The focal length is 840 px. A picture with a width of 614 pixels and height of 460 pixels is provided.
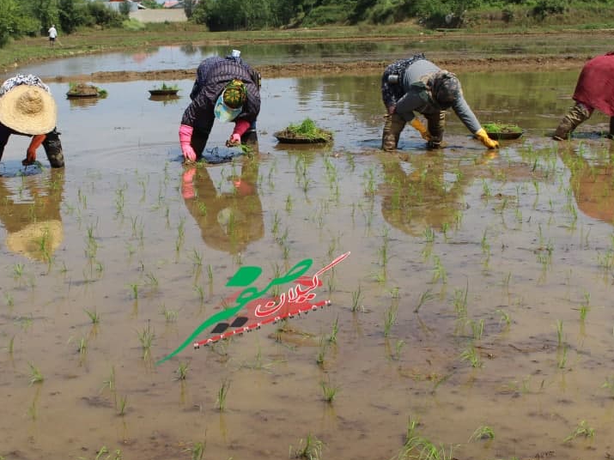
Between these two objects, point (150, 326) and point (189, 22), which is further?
point (189, 22)

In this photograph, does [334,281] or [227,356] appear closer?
[227,356]

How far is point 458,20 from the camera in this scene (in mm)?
41593

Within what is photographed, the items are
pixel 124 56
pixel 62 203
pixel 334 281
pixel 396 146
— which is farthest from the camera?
pixel 124 56

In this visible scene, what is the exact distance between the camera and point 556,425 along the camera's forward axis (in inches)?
133

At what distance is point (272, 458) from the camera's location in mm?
3113

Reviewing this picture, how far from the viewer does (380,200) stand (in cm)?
713

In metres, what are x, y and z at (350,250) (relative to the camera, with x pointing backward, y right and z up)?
(-5.64, 0.28, -0.13)

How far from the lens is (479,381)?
3723 millimetres

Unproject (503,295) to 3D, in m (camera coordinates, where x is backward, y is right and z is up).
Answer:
(-4.77, 1.07, -0.36)

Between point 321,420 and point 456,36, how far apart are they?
3427 centimetres

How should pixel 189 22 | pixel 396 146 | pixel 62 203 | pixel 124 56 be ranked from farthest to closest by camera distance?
pixel 189 22 > pixel 124 56 > pixel 396 146 > pixel 62 203

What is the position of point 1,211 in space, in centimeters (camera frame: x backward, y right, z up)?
(-683, -255, 15)

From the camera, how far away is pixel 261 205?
6.99 m

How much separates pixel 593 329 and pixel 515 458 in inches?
54.5

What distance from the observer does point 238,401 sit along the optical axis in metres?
3.54

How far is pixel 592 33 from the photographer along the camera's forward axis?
33540 millimetres

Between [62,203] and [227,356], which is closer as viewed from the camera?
[227,356]

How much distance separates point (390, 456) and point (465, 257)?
2525mm

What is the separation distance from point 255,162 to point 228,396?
5.42 metres

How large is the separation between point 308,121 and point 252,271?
5170 millimetres

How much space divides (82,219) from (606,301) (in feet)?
12.8

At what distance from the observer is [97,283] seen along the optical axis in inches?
197
